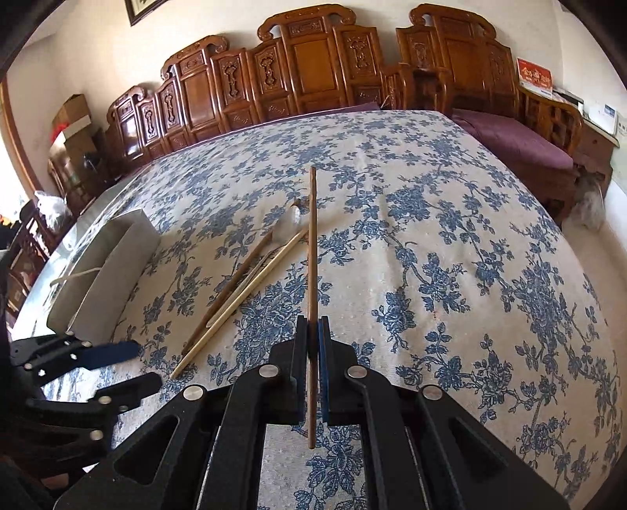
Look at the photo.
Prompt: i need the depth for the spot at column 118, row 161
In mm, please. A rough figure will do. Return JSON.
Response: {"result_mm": 1383}

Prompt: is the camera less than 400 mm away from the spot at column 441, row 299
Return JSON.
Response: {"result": true}

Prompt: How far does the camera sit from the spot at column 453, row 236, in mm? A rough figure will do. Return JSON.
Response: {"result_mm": 199}

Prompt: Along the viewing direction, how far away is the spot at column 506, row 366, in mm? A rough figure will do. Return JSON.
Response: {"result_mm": 113}

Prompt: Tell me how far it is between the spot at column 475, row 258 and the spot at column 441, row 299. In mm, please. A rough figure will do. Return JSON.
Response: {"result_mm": 59}

